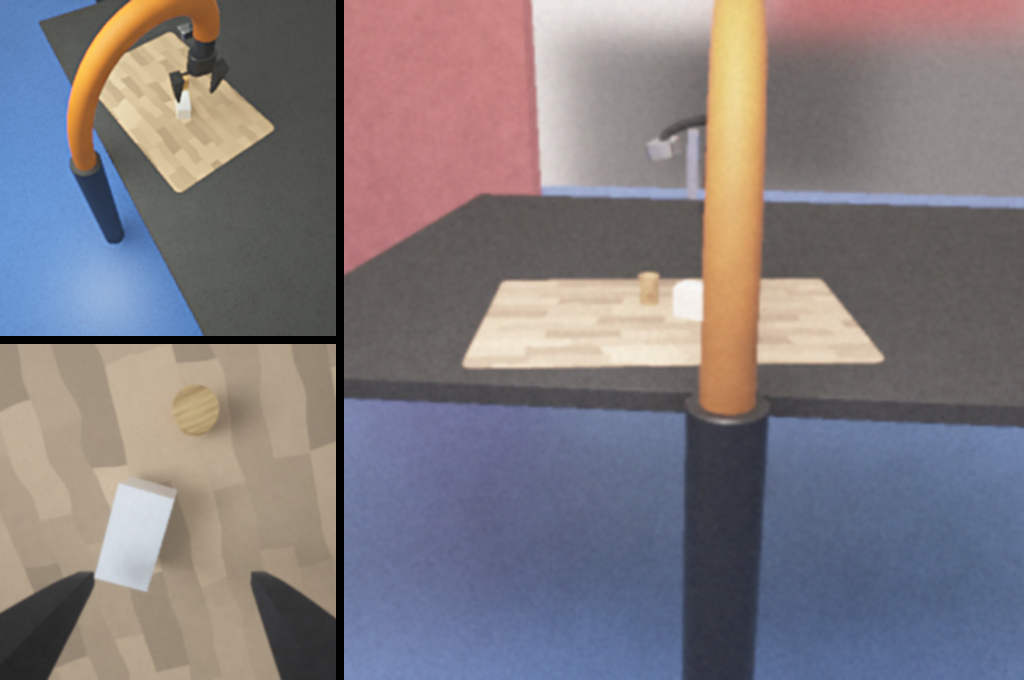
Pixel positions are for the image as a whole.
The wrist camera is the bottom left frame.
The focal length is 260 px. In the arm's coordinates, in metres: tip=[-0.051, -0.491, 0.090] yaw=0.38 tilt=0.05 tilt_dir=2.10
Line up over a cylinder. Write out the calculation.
Cylinder: pixel (195, 409)
Going straight down, the gripper lands at: (178, 542)
Offset right in the picture ≈ 0.014 m
Offset up in the picture ≈ 0.104 m
Picture right, in the arm's axes = (cos(yaw), sin(yaw)) = (cos(0.38), sin(0.38)) = (0.929, 0.371)
Picture up, in the arm's axes = (-sin(yaw), cos(yaw)) = (-0.371, 0.929)
Move = offset right · picture right + offset up · picture up = 0.014 · (0.929, 0.371) + 0.104 · (-0.371, 0.929) = (-0.026, 0.102) m
New position = tip + move = (-0.051, -0.491) + (-0.026, 0.102) = (-0.077, -0.389) m
Distance to move = √((-0.026)² + 0.102²) = 0.105 m
Lined up already (within 0.02 m)? 0.105 ≥ 0.02, so no
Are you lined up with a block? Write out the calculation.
Block: pixel (135, 533)
Going straight down, the gripper lands at: (178, 542)
Offset right in the picture ≈ -0.028 m
Offset up in the picture ≈ 0.022 m
Picture right, in the arm's axes = (cos(yaw), sin(yaw)) = (cos(0.38), sin(0.38)) = (0.929, 0.371)
Picture up, in the arm's axes = (-sin(yaw), cos(yaw)) = (-0.371, 0.929)
Move = offset right · picture right + offset up · picture up = -0.028 · (0.929, 0.371) + 0.022 · (-0.371, 0.929) = (-0.034, 0.010) m
New position = tip + move = (-0.051, -0.491) + (-0.034, 0.010) = (-0.085, -0.481) m
Distance to move = √((-0.034)² + 0.010²) = 0.035 m
Lined up (within 0.02 m)? 0.035 ≥ 0.02, so no
